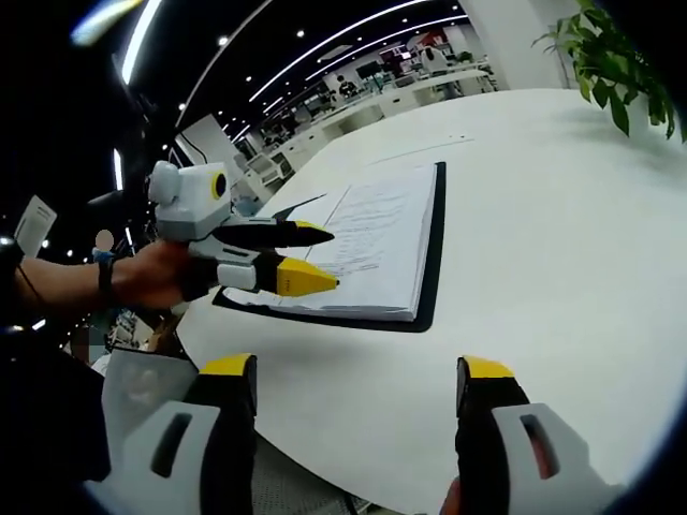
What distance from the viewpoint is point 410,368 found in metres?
0.164

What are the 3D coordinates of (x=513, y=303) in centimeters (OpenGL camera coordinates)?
(13.4, -3.4, -15.2)

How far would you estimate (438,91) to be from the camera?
323.4 centimetres

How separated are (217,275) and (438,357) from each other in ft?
0.623

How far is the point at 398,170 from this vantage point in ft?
1.404

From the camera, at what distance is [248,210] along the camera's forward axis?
364.0 centimetres

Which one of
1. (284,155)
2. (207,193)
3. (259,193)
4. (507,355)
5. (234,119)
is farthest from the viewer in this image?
(234,119)

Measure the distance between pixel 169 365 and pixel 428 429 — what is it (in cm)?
47.2

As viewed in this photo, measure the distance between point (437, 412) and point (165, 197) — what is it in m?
0.277

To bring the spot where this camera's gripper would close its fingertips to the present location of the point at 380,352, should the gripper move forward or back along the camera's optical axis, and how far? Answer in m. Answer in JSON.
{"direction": "forward", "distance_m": 0.063}

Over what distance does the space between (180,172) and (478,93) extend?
526.3 centimetres

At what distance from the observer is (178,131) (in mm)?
3042

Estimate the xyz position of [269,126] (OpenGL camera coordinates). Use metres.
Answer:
(-1.990, 3.329, -4.551)

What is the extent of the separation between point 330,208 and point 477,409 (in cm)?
42.0

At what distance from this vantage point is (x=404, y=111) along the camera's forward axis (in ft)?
6.197

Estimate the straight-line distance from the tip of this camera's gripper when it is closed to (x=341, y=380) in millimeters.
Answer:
76

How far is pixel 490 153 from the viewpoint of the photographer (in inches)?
12.40

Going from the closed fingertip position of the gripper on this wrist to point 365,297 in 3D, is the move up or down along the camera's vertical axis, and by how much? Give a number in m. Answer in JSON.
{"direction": "up", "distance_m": 0.027}

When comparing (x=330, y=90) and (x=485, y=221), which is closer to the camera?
(x=485, y=221)

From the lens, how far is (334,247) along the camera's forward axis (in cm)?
32.3

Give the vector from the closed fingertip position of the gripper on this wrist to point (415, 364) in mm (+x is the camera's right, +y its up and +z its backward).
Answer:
(47, -20, -39)

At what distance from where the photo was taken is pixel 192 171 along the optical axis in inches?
6.10

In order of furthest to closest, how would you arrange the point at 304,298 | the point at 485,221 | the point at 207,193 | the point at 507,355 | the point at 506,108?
the point at 506,108 > the point at 304,298 > the point at 485,221 > the point at 207,193 > the point at 507,355

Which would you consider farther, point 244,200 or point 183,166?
point 244,200

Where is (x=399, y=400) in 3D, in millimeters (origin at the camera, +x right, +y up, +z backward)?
(37, -106, -149)

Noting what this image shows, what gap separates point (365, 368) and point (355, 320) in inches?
2.21

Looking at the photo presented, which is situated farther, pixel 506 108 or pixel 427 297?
pixel 506 108
